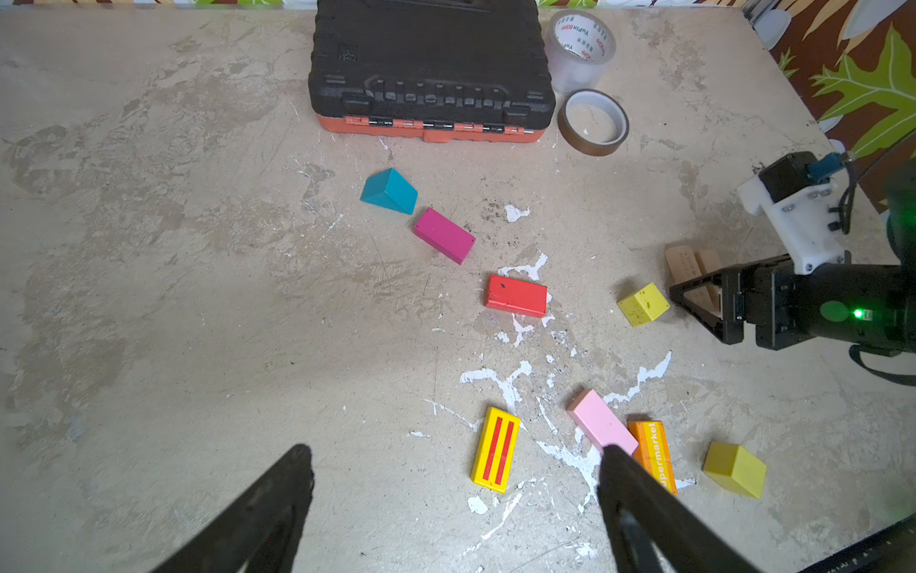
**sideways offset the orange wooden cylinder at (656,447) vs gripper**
186 mm right

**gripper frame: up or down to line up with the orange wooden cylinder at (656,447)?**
down

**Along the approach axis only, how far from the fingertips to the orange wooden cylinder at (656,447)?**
137 mm

